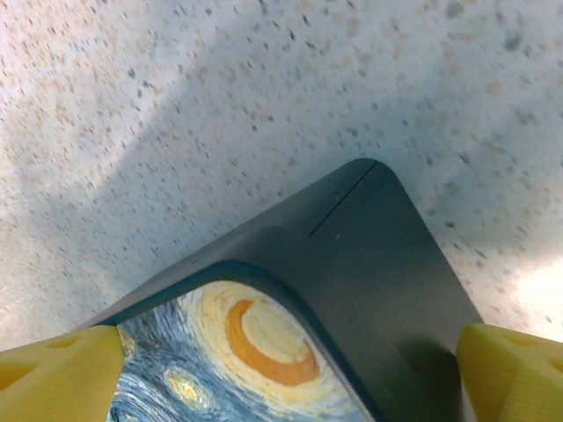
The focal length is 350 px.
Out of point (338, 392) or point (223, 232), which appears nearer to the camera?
point (338, 392)

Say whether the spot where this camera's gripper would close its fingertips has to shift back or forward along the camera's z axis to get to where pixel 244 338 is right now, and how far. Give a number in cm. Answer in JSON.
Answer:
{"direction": "back", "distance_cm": 2.6}

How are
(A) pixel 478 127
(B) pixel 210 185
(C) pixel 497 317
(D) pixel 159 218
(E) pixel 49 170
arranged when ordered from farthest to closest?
(E) pixel 49 170 → (D) pixel 159 218 → (B) pixel 210 185 → (C) pixel 497 317 → (A) pixel 478 127

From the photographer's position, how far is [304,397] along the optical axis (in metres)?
0.064

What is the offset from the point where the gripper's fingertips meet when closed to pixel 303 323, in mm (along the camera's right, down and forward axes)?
(2, -17, -37)

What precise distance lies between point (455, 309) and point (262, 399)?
0.066 m

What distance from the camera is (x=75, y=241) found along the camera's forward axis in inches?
9.59

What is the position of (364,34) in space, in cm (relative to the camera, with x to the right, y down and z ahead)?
(2.5, -5.4, 10.3)

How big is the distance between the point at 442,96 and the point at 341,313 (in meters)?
0.075

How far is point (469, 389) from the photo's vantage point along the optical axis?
0.289 ft

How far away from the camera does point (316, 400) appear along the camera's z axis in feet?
0.205

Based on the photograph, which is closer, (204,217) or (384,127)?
(384,127)

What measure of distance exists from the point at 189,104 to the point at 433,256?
11.2 cm

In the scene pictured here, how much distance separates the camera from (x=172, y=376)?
88 millimetres

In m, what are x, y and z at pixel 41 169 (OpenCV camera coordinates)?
(-0.159, -0.030, 0.225)

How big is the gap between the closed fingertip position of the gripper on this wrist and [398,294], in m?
0.033

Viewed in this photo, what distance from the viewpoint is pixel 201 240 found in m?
0.178

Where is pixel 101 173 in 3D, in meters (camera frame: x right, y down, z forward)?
(-0.103, -0.023, 0.195)

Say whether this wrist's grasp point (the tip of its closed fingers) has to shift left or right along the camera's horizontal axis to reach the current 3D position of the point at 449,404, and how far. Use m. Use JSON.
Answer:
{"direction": "right", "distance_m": 0.037}

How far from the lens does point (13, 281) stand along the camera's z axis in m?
0.338

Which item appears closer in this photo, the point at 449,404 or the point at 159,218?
the point at 449,404

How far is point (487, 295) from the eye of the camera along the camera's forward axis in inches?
4.65

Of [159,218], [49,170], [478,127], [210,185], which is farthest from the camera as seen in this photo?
[49,170]

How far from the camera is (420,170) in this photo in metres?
0.112

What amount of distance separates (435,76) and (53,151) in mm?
216

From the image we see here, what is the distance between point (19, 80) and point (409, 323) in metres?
0.239

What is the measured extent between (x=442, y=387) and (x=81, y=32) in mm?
197
